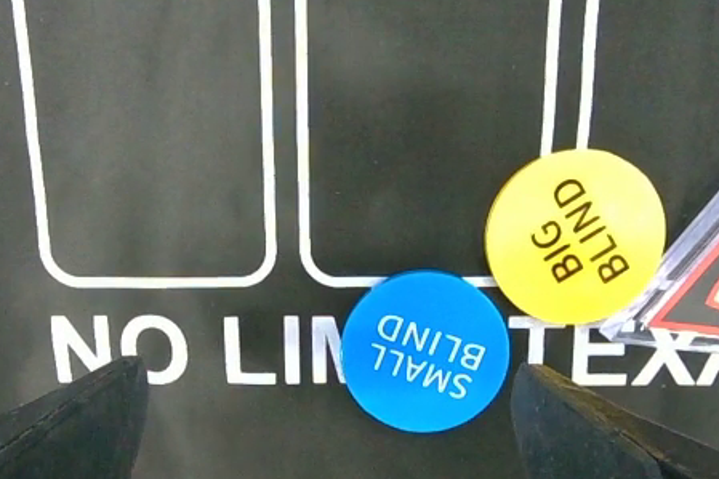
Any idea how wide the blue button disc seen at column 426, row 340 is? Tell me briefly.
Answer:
Around 5.0 centimeters, I'd say.
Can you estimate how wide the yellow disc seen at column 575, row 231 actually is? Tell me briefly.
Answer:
That'd be about 5.0 centimeters.
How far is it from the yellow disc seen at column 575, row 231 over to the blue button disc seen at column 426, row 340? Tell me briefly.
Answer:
roughly 5.2 centimeters
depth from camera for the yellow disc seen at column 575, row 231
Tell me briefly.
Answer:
It's 17.7 centimeters away.
